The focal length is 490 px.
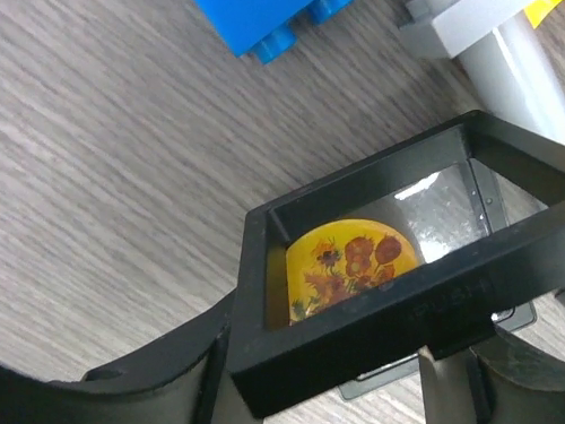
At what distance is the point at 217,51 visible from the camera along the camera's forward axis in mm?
134

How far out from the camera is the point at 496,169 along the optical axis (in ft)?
0.357

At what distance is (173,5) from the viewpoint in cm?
13.1

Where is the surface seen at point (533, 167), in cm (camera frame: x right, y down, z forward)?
(4.9, -0.9, 9.0)

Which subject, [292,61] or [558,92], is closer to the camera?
[558,92]

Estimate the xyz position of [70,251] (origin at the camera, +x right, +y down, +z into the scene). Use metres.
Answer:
(-0.061, 0.012, 0.152)

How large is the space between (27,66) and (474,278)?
0.407 ft

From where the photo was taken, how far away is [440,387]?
0.097m

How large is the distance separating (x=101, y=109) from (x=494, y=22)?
102mm

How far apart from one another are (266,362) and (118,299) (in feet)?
0.313

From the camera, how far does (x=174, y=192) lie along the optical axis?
0.146 metres

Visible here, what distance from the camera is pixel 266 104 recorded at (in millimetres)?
138

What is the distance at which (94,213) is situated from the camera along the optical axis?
148mm

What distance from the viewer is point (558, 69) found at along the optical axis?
13.4 centimetres

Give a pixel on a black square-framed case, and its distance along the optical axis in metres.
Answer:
[460, 279], 0.069 metres

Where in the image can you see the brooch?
[353,262]

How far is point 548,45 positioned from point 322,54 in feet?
0.215

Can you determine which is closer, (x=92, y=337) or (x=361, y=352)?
(x=361, y=352)

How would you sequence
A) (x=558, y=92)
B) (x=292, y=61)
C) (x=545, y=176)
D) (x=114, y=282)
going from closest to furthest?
(x=545, y=176) < (x=558, y=92) < (x=292, y=61) < (x=114, y=282)
